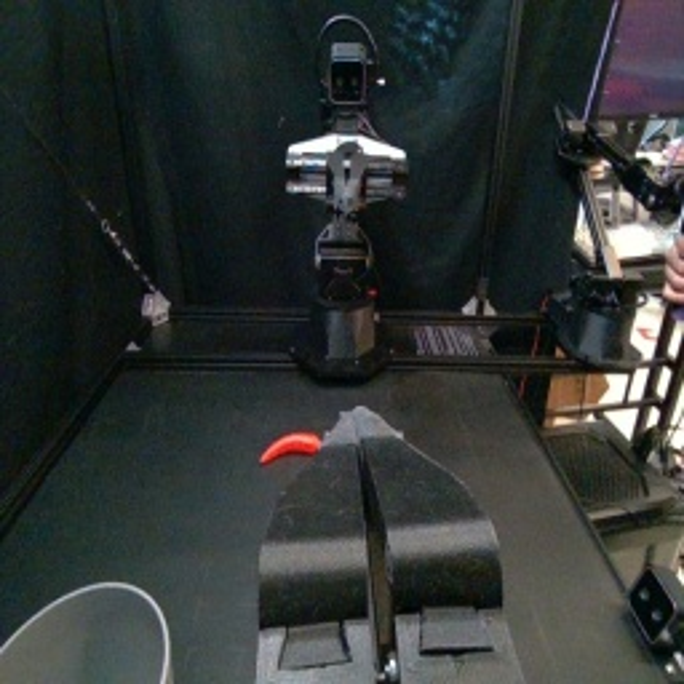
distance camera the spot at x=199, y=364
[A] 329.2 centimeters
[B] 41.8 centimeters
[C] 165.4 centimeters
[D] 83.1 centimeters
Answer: D
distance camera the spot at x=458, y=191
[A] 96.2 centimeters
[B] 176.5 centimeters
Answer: A
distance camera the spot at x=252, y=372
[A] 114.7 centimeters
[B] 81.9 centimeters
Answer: B
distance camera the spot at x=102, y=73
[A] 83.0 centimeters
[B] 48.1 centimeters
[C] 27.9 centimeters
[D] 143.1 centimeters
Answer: A
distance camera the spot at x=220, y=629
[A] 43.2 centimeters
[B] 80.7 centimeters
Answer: A
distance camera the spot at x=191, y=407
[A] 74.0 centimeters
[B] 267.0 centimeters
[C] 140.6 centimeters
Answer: A
